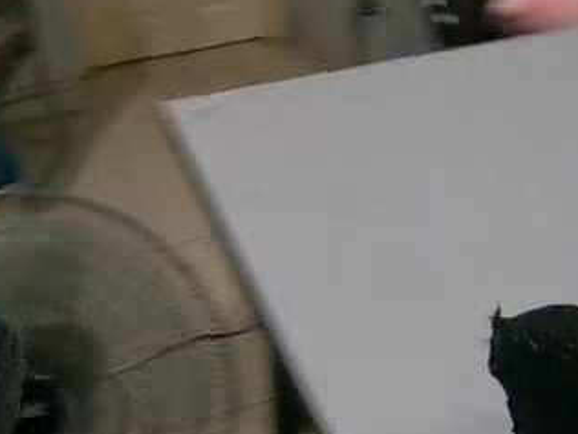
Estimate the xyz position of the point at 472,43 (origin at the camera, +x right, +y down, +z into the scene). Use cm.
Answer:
(18.9, -17.9, 80.5)

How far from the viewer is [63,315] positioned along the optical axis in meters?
0.75

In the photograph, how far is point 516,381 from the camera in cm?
9.5

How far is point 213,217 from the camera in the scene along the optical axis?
0.36m

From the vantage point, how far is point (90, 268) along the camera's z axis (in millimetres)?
757

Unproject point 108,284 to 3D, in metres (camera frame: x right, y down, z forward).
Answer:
(-0.187, 0.070, 0.750)

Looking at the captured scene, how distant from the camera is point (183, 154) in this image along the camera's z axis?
1.381ft

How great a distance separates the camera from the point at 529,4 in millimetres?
824

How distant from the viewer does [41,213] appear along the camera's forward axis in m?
0.76

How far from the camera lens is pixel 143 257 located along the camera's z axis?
74.4cm

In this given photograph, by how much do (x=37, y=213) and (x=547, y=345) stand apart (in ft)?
2.40

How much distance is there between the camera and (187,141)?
43.3cm

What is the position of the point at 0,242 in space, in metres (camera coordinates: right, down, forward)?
(-0.307, 0.027, 0.763)
